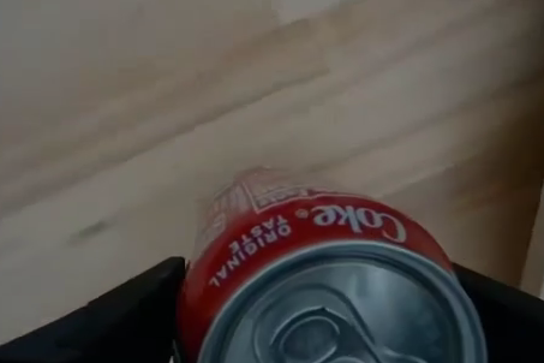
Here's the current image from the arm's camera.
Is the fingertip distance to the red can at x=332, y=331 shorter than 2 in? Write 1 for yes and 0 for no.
1
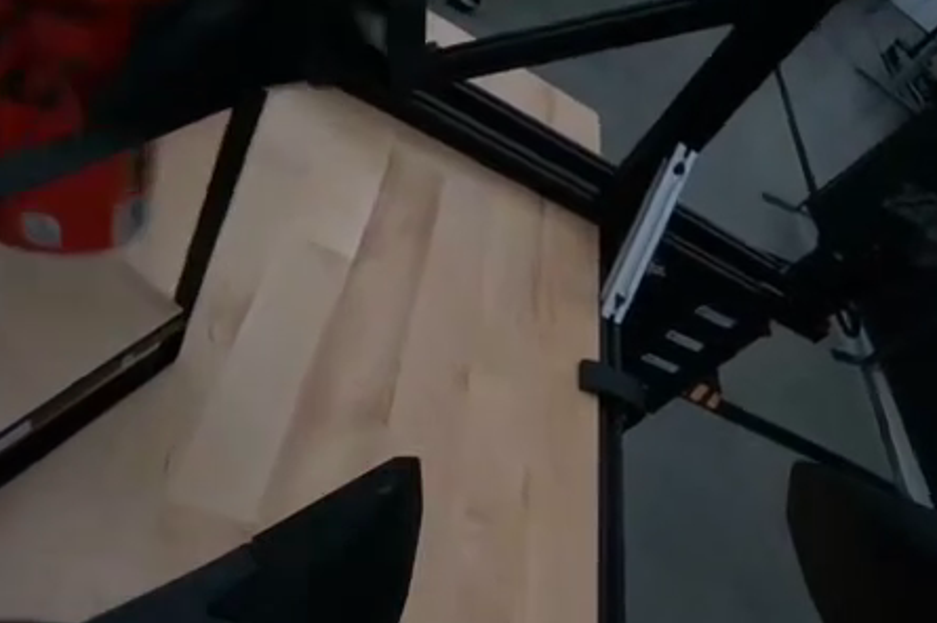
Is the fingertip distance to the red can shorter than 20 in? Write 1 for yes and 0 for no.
1
